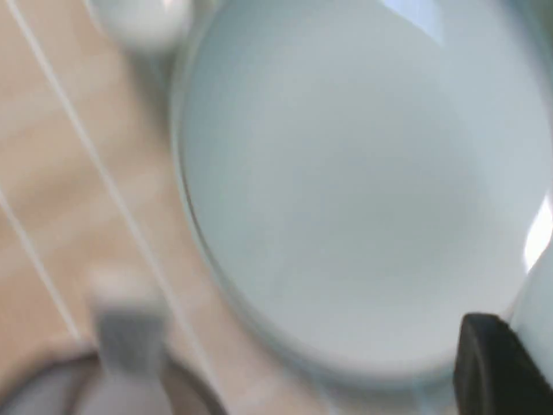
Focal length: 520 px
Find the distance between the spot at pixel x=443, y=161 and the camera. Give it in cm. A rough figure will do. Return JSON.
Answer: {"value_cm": 22}
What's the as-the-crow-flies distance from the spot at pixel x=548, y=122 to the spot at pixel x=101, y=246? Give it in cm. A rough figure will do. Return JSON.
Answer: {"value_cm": 19}
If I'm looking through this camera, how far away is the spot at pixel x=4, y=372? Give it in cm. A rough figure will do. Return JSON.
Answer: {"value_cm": 21}
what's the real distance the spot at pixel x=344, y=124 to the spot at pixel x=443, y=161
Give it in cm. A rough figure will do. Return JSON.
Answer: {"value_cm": 5}
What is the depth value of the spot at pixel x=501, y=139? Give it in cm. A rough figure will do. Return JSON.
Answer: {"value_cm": 22}
